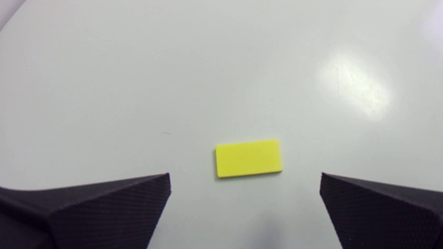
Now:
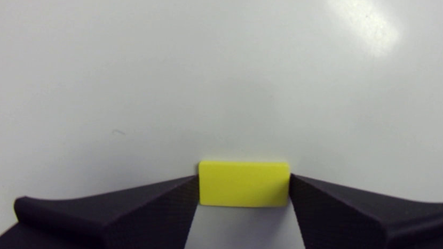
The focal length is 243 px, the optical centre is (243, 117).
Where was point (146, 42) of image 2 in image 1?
[187, 73]
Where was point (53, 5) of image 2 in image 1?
[110, 51]
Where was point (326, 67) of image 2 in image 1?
[305, 78]
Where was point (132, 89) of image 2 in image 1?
[178, 103]
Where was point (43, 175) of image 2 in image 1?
[89, 176]
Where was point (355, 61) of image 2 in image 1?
[324, 72]
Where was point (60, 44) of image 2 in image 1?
[118, 77]
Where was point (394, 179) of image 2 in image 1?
[373, 147]
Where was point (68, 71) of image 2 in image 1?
[125, 94]
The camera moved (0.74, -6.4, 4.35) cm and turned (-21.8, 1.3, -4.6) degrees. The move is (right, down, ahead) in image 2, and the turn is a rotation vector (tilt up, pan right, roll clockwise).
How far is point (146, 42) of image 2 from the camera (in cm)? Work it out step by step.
Match in image 1: (187, 73)
Lens distortion: too large to triangulate
Depth: about 11.1 cm
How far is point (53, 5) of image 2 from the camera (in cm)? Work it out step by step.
Match in image 1: (110, 51)
Lens distortion: too large to triangulate
Depth: about 11.1 cm
